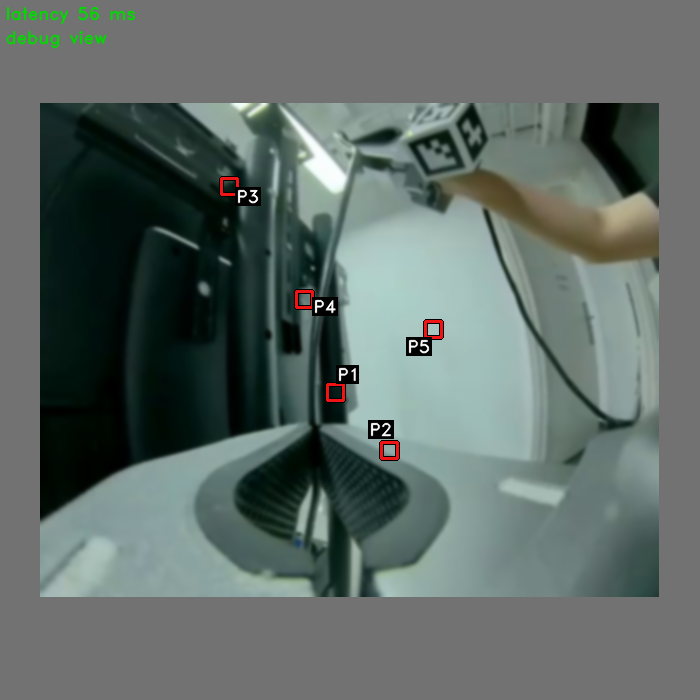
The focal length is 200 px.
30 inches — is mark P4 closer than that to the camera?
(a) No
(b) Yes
b

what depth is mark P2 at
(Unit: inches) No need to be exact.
3 inches

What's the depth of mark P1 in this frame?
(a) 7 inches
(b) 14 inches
b

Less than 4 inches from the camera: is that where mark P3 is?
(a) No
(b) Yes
a

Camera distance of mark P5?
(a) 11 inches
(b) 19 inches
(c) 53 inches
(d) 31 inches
c

